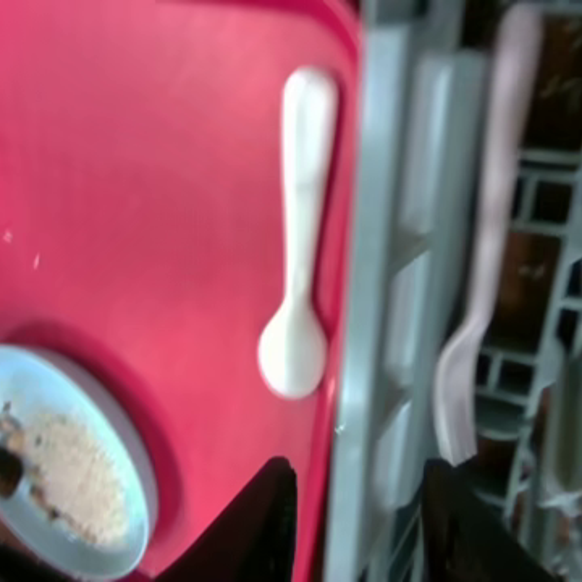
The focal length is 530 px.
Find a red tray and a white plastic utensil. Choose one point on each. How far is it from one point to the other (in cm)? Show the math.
Red tray: pixel (94, 104), depth ~ 26.9 cm
White plastic utensil: pixel (291, 346), depth ~ 25.8 cm
Difference in the image plane ~ 16.1 cm
Depth difference = 26.9 - 25.8 = 1.1 cm
Straight-line distance = sqrt(difference in the image plane**2 + depth difference**2) = sqrt(16.1**2 + 1.1**2) = 16.1 cm
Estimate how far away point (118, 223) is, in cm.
28.8
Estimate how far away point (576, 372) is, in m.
0.19
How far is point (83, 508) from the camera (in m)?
0.37
